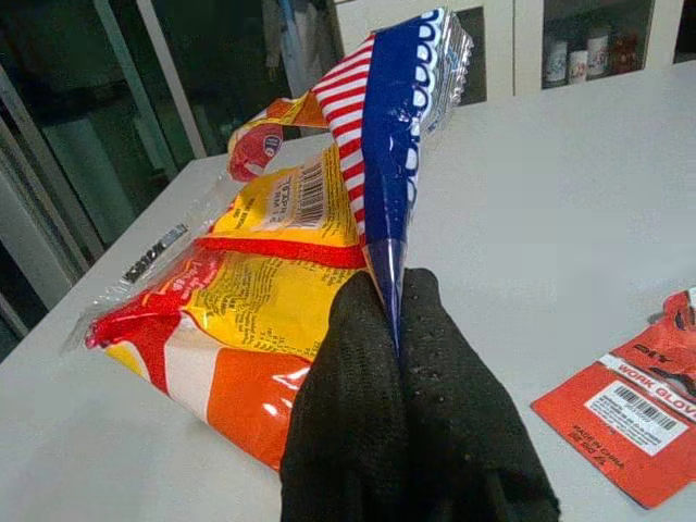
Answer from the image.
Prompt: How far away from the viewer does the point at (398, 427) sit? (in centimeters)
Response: 6 centimeters.

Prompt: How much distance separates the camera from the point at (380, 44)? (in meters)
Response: 0.11 meters.

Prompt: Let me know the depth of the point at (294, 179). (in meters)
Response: 0.16 meters.

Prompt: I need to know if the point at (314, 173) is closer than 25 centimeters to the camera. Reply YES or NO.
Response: YES.

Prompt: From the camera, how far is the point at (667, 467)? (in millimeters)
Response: 164 millimeters.

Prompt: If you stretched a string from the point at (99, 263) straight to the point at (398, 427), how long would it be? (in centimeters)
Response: 49 centimeters.

